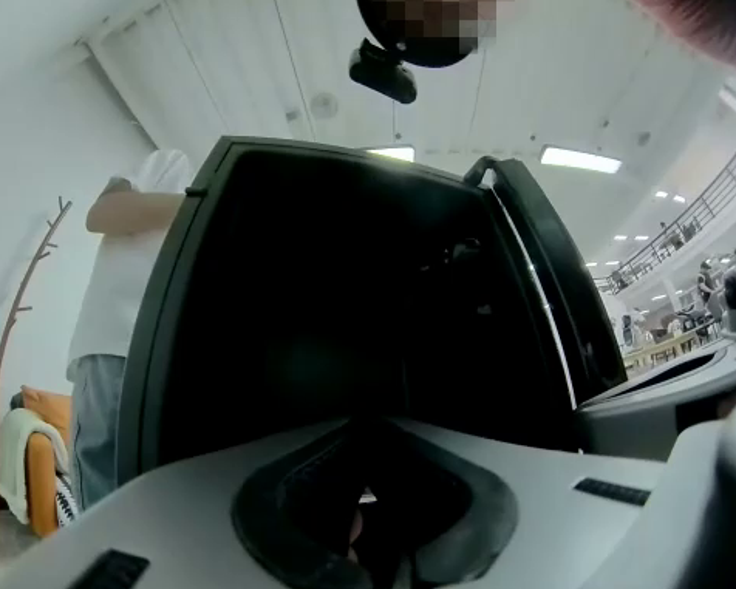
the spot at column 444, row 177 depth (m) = 0.28
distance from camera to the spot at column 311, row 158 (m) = 0.23
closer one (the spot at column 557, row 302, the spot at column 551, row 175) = spot at column 557, row 302
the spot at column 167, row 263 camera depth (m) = 0.14
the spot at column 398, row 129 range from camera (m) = 1.82
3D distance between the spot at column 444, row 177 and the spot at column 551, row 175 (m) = 3.13
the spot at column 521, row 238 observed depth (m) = 0.24
